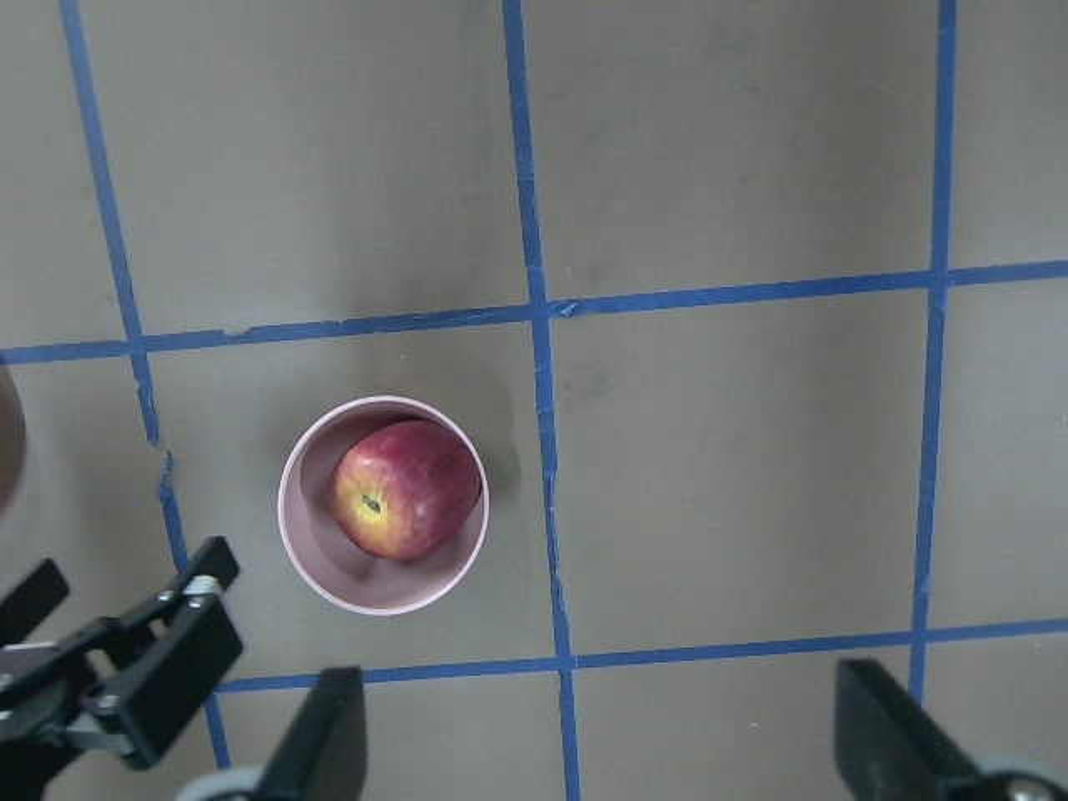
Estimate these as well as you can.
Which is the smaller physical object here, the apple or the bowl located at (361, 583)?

The apple.

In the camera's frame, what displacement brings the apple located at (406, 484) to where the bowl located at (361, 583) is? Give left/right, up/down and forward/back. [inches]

1.4 inches left, 2.5 inches down, 1.7 inches forward.

